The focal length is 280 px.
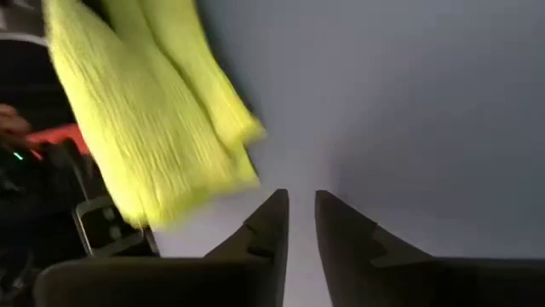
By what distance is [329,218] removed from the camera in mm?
82

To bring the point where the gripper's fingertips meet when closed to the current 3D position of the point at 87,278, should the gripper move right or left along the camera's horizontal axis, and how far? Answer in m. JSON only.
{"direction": "left", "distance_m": 0.034}

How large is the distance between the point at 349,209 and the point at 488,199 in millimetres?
50

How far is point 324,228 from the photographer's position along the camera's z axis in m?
0.088

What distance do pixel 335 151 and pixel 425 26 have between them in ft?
0.194

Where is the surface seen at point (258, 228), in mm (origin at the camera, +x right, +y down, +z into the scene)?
(-4, 19, 71)

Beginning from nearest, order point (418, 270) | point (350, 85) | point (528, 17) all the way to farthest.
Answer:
point (418, 270)
point (528, 17)
point (350, 85)

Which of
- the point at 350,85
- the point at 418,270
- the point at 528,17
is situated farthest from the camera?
the point at 350,85

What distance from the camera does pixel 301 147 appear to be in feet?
0.457

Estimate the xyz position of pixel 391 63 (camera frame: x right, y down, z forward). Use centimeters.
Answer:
(4.4, -3.4, 10.2)

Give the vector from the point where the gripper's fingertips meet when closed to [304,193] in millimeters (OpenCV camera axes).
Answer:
(6, 2, 37)

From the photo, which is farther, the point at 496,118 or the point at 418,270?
the point at 496,118

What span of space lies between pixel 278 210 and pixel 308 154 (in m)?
0.059

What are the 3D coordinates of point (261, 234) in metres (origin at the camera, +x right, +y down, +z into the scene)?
(-0.003, 0.020, 0.068)

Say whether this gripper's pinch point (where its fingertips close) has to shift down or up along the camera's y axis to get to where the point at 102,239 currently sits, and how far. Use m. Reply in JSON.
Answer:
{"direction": "down", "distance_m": 0.054}

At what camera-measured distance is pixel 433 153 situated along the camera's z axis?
99 mm

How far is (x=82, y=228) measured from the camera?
0.747 feet

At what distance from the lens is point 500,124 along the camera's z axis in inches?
3.39

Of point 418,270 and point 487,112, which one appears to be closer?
point 418,270

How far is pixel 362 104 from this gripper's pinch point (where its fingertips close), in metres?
0.047

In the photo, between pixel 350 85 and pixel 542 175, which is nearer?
pixel 542 175

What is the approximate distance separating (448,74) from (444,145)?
0.024m

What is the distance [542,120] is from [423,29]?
4.5cm

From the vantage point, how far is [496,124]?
8.7cm

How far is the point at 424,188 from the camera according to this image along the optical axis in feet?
0.338

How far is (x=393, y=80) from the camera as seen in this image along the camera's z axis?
0.103 metres
